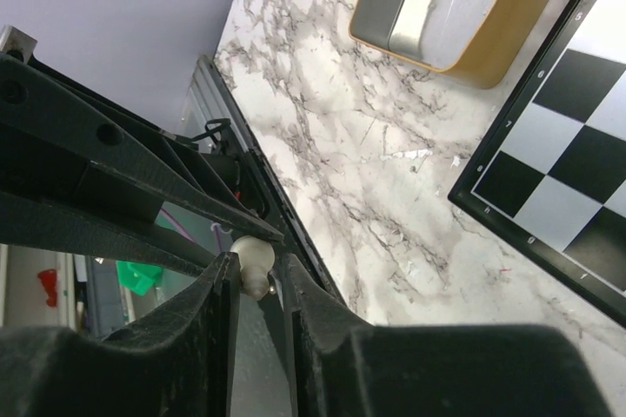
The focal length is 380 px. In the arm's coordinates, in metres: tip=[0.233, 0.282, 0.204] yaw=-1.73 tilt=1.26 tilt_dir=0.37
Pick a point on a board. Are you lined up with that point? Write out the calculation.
Board: pixel (546, 186)
Spot straight below the gripper: (506, 251)
Offset right in the picture ~ 0.033 m
Offset up in the picture ~ 0.038 m
Picture right, in the arm's axes = (cos(yaw), sin(yaw)) = (cos(-1.73), sin(-1.73)) = (-0.159, -0.987)
Picture up, in the arm's axes = (-sin(yaw), cos(yaw)) = (0.987, -0.159)
Move = offset right * picture right + offset up * picture up = 0.033 * (-0.159, -0.987) + 0.038 * (0.987, -0.159) = (0.032, -0.039) m
Goal = tip + move = (0.233, 0.282) + (0.032, -0.039) = (0.265, 0.243) m
Length of the move = sqrt(0.032**2 + (-0.039)**2) = 0.050 m
Lined up (within 0.02 m)? 0.050 >= 0.02, so no
